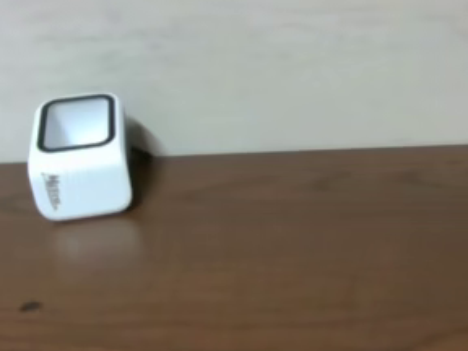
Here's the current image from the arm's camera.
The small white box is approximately 8.6cm in width.
